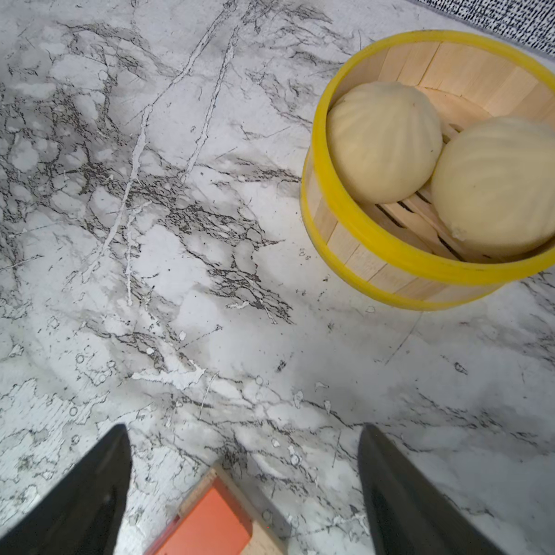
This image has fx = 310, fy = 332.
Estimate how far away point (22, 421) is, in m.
0.20
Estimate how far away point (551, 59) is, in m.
0.31
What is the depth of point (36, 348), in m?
0.22
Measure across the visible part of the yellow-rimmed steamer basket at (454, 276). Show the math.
Actual span ~ 16.4 cm
Edge pixels: (389, 37), (499, 288)
Span in the image = sqrt((499 - 389)**2 + (288 - 37)**2) = 274 px
